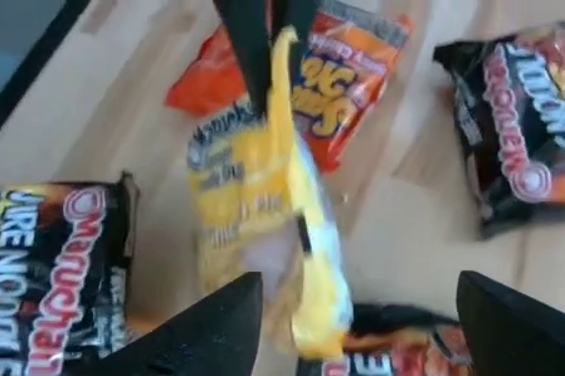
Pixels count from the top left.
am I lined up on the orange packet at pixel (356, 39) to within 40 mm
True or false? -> False
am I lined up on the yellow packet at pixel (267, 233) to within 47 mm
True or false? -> True
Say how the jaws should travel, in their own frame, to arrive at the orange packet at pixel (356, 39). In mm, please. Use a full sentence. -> You'd move 7 mm to the right, 76 mm up and 195 mm forward.
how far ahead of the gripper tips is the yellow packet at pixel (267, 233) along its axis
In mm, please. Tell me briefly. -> Approximately 44 mm.
